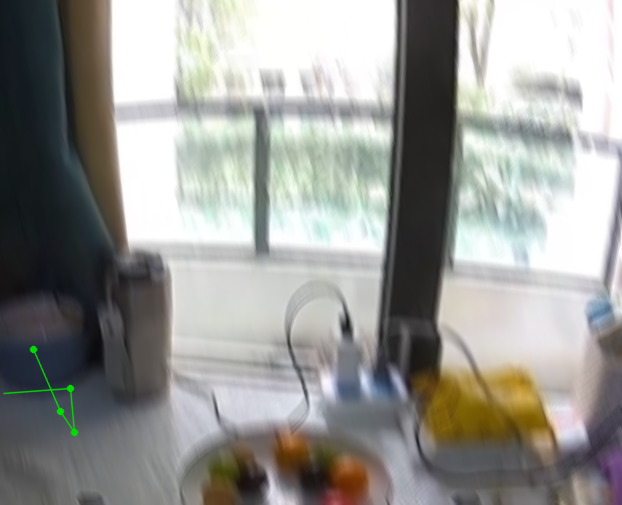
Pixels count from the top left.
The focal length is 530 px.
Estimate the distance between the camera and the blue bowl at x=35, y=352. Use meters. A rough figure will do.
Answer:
0.5 m.
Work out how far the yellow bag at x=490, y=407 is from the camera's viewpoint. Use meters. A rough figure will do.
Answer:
Estimated at 0.5 m.
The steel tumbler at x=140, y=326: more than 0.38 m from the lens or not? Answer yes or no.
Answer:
yes
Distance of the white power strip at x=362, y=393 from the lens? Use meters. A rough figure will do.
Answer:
It's roughly 0.6 m from the lens.
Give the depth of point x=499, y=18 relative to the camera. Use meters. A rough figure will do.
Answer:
Its depth is about 1.8 m.
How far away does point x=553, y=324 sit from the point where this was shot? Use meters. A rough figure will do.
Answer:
Looks like 1.9 m.
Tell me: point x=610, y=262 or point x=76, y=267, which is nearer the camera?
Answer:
Point x=76, y=267 sits closer.
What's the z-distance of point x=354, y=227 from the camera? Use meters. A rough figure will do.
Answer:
Looks like 1.9 m.
